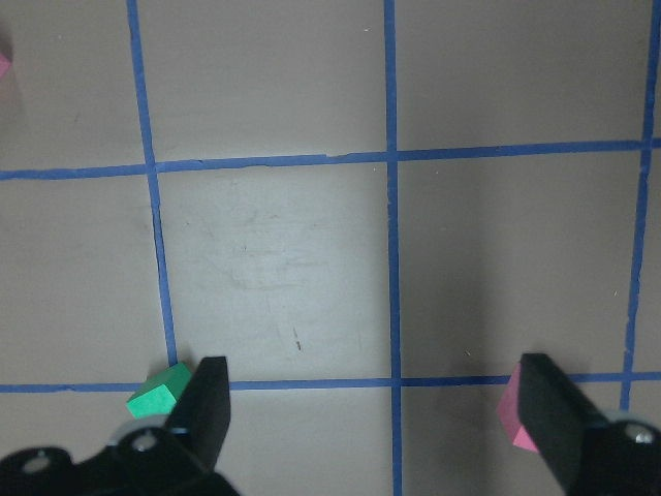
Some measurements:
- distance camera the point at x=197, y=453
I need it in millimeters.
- The point at x=197, y=453 sits about 112 mm away.
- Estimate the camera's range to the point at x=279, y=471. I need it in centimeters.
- Roughly 55.0 cm from the viewpoint.
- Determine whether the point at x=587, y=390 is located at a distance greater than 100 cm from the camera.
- nope
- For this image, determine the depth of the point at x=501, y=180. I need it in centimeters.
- Its depth is about 46.9 cm.
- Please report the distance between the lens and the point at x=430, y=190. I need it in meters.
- About 0.475 m from the camera.
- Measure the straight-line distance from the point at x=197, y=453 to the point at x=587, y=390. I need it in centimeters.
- Close to 50.8 cm.
